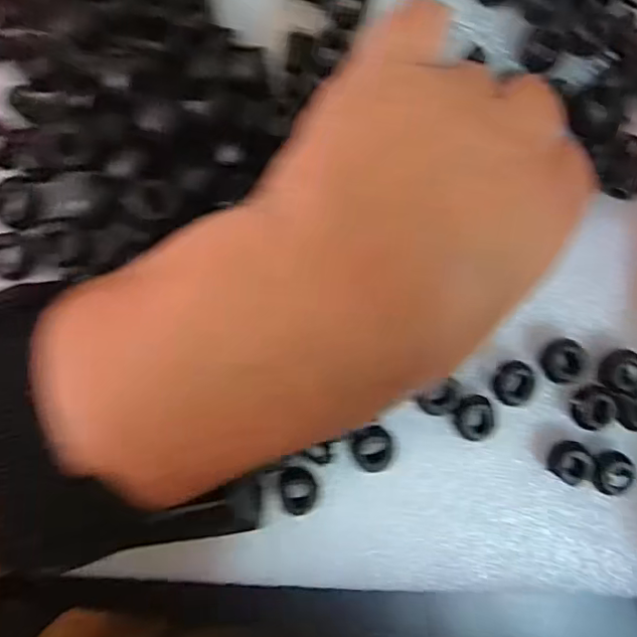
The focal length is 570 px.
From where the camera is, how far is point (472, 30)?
213mm

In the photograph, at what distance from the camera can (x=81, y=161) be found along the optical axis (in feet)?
0.64

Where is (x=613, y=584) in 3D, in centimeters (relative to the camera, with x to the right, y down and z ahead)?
(12.6, 11.4, 23.1)

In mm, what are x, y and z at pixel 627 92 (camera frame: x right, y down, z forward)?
(119, -87, 215)

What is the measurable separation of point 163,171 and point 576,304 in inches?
6.50

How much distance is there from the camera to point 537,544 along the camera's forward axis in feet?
0.76

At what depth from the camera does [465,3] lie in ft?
0.69

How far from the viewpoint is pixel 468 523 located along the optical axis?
232mm

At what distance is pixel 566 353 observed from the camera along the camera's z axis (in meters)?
0.22

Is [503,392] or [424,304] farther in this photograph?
[503,392]

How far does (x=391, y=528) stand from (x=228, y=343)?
0.14 meters

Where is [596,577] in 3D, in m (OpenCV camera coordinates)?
(0.118, 0.110, 0.230)

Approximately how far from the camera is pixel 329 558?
0.23 meters

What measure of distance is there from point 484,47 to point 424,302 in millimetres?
134

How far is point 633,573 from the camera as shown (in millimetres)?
233

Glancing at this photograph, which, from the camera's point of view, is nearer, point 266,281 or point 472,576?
point 266,281

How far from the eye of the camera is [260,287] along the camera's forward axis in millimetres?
130

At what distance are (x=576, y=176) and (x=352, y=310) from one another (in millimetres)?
82

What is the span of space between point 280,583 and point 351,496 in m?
0.04

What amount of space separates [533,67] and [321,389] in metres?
0.16

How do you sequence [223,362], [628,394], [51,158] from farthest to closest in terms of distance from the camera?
[628,394], [51,158], [223,362]

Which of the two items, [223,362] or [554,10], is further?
[554,10]

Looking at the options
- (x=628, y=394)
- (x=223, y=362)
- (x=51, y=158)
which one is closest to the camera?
(x=223, y=362)
